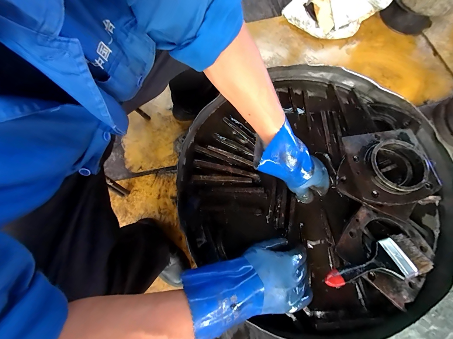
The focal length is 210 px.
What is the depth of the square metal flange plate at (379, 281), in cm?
40.1
